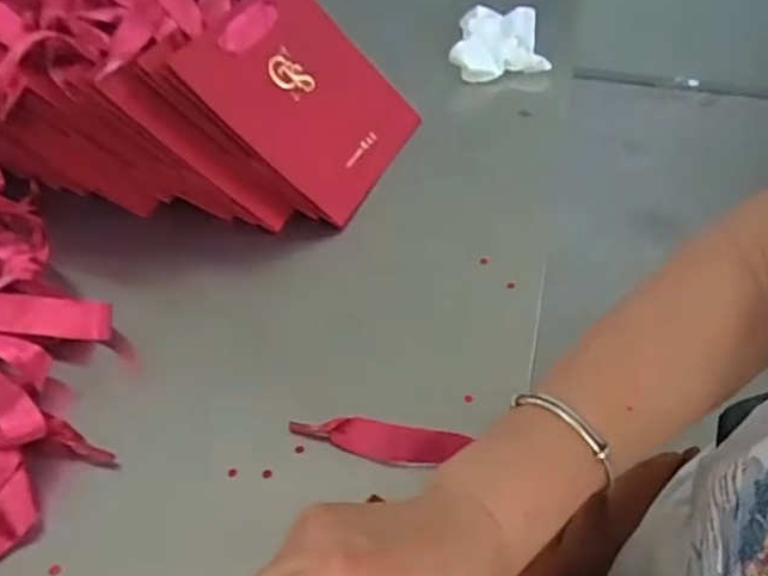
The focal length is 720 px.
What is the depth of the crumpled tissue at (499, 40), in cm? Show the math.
Edges: (449, 61), (549, 61)
Real size ≈ 8.7 cm
Size in the image = 549 - 449 = 100 px
Distance from the camera = focal length * real size / size in the image = 720 * 8.7 / 100 = 62.6 cm
